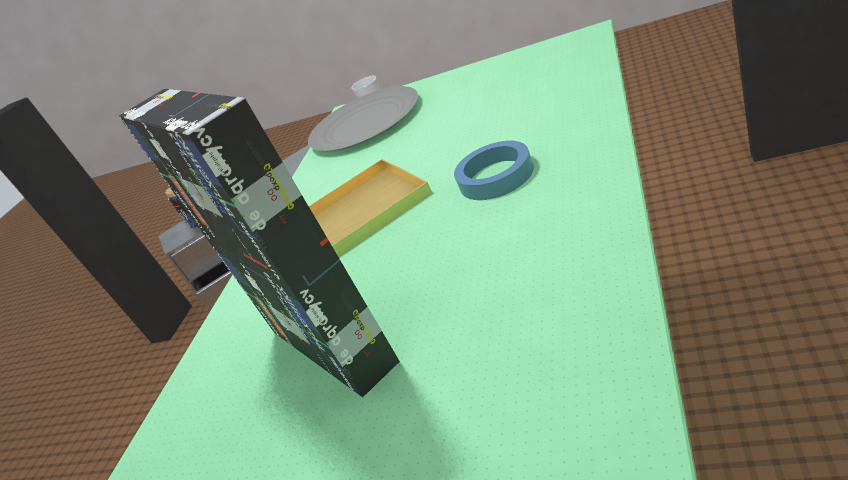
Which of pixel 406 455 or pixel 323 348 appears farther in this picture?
pixel 323 348

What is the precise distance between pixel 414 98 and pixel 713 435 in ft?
3.134

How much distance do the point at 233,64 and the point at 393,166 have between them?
3.395 metres

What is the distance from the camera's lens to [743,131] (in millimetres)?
2193

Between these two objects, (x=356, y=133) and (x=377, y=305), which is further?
(x=356, y=133)

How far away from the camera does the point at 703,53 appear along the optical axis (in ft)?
9.014

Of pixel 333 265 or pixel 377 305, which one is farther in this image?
pixel 377 305

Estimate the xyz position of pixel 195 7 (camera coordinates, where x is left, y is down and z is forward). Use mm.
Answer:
(1365, -1389, 3811)

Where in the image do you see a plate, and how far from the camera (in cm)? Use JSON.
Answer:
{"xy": [363, 118], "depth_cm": 121.3}

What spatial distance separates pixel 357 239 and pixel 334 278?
0.944ft

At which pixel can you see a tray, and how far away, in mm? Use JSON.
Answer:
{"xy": [367, 204], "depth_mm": 929}

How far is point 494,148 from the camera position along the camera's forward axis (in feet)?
2.863

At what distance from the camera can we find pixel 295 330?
0.651 meters

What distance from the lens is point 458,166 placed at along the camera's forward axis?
868mm

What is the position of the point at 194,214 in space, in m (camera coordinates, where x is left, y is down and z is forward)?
(0.233, -0.026, 0.647)

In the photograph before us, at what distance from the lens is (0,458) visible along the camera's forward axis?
235.9 centimetres

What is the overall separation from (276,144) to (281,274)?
11.636 feet

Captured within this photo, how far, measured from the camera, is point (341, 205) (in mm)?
959

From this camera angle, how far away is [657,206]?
2.052 m
